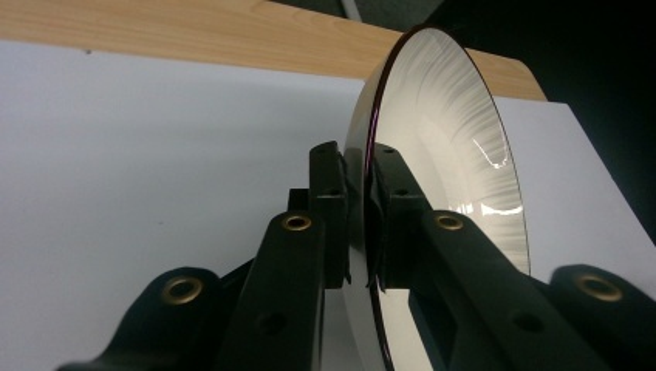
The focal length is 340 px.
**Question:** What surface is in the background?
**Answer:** It is a flat white surface with a light wooden edge behind it.

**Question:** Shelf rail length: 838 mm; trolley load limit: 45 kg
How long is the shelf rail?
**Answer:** 838 mm

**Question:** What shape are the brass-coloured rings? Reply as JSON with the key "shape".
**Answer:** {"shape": "round"}

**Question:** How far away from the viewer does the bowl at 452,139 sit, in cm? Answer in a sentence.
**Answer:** I'd estimate 19.9 cm.

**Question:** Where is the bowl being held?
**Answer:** Between the gripper's jaws

